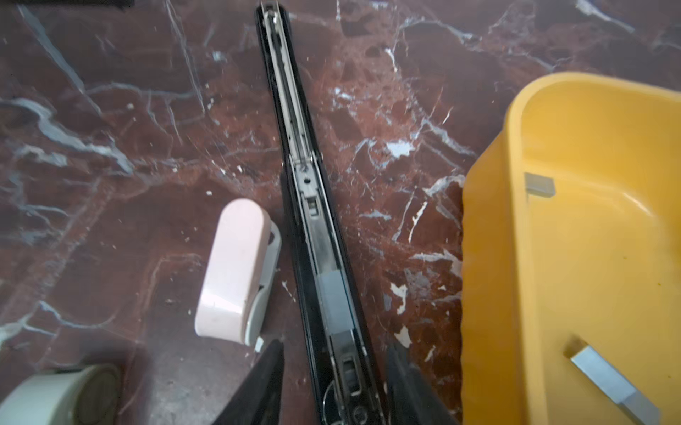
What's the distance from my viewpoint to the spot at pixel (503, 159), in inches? 4.5 in
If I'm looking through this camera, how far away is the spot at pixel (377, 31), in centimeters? 23.2 cm
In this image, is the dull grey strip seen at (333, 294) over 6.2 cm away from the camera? yes
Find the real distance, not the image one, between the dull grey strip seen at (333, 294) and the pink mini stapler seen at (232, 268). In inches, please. 2.0 in
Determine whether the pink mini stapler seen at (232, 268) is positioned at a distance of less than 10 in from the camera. yes
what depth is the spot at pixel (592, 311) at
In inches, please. 5.8 in
